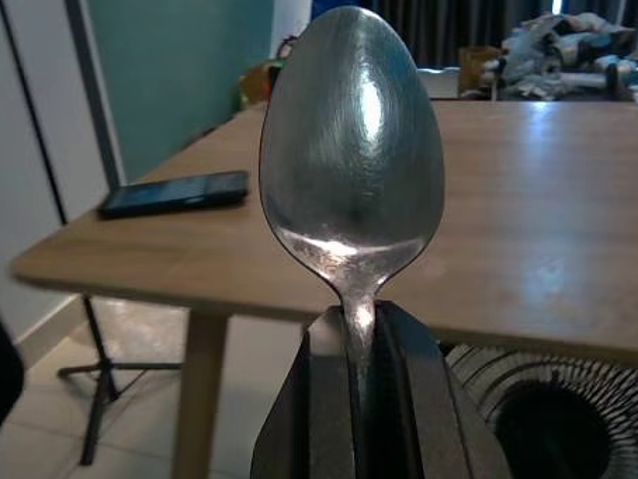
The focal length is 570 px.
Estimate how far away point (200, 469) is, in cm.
61.6
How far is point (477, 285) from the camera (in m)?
0.382
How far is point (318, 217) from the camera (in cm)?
12.4
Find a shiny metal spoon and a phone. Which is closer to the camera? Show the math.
Shiny metal spoon: at (352, 156), depth ~ 12.2 cm
Phone: at (224, 188), depth ~ 55.1 cm
Depths: 12.2 < 55.1
Closer to the camera: shiny metal spoon
